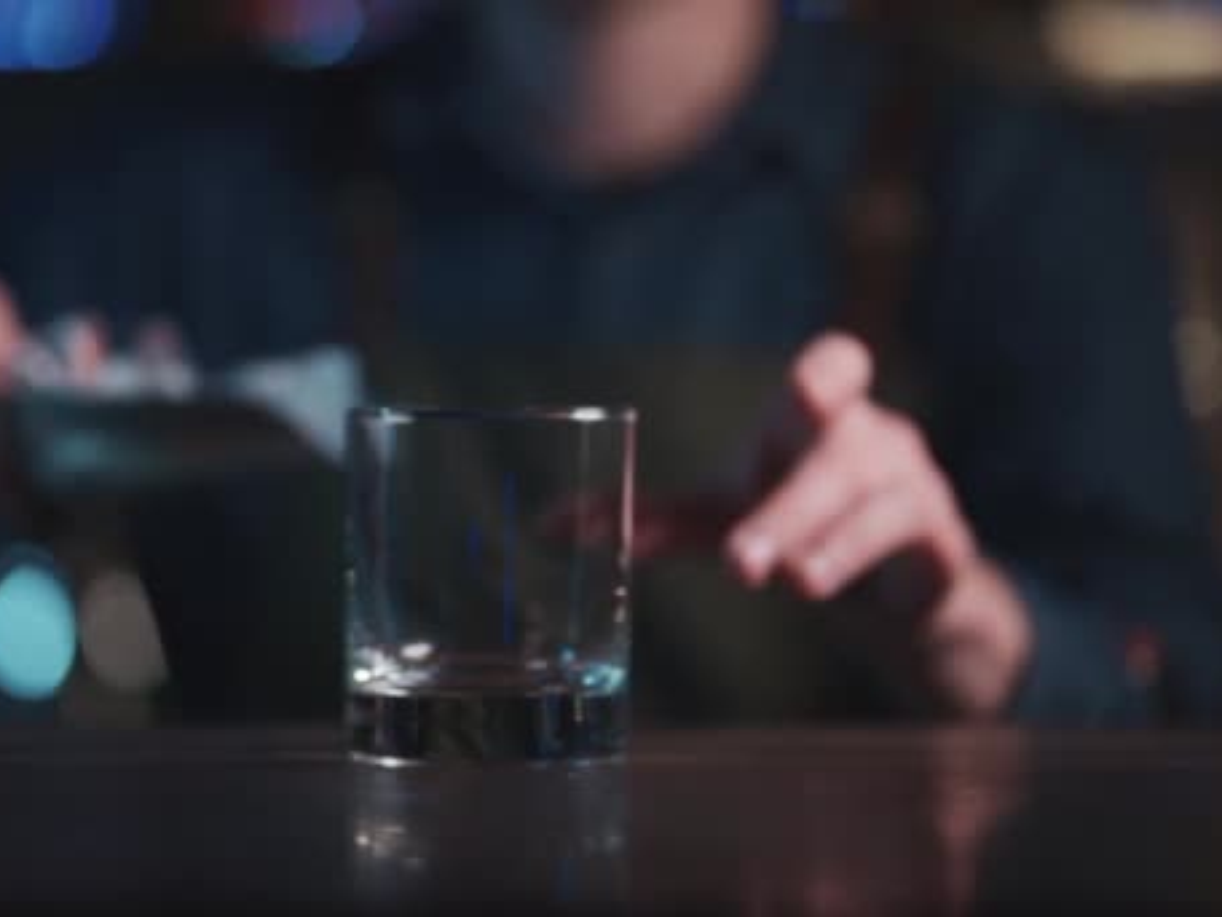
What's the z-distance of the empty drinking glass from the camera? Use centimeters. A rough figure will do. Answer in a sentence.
It's roughly 90 cm from the lens.

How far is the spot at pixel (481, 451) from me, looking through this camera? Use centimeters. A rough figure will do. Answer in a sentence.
The spot at pixel (481, 451) sits about 90 cm away.

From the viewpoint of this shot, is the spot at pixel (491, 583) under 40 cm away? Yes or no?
No.

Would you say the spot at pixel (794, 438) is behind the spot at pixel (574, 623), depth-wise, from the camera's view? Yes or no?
Yes.

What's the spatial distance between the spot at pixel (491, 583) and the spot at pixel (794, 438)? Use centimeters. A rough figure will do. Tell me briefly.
Roughly 29 cm in a straight line.

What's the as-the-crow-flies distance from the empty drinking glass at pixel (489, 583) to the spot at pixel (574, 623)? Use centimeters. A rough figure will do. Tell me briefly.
3 cm

